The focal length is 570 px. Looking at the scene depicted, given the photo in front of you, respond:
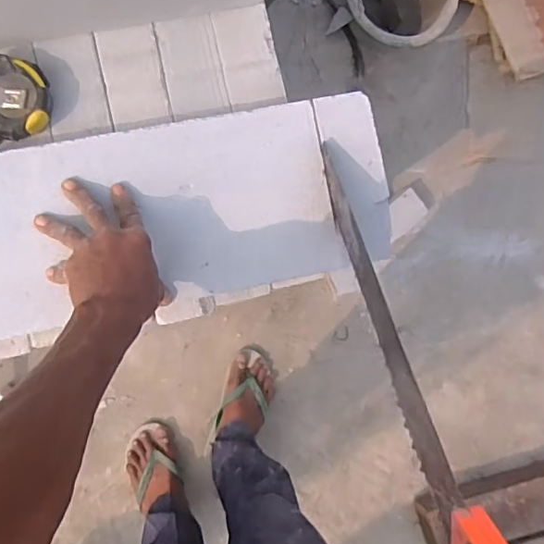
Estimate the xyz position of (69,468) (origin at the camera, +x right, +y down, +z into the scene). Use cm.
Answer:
(-13.4, 12.9, 37.5)

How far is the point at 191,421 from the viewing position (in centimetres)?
132.8

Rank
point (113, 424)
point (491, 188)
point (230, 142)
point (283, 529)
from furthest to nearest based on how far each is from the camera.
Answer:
1. point (491, 188)
2. point (113, 424)
3. point (283, 529)
4. point (230, 142)

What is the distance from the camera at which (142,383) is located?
128.4 cm

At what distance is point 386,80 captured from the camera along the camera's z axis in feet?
4.449

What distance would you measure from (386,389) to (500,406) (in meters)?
0.287

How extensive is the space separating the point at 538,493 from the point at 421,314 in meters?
0.486

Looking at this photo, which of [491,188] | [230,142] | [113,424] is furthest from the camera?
[491,188]

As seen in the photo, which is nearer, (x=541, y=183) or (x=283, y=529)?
(x=283, y=529)

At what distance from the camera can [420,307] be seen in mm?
1382

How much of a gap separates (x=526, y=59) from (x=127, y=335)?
1.282 m

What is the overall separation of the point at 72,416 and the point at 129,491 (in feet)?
3.328

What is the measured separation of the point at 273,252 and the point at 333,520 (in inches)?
37.32

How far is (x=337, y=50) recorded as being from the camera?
4.557ft

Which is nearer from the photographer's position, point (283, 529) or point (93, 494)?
point (283, 529)

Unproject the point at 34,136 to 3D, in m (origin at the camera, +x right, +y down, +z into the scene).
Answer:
(-0.288, -0.165, 0.662)

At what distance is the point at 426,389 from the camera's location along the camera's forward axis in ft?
4.685

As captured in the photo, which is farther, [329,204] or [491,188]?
[491,188]

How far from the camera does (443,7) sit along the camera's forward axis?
4.213 ft

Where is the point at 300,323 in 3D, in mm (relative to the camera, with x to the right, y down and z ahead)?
(65, 120, 1364)

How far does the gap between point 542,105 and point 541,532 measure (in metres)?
1.007

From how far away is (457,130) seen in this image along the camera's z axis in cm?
139.9

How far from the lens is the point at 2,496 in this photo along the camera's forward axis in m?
0.322
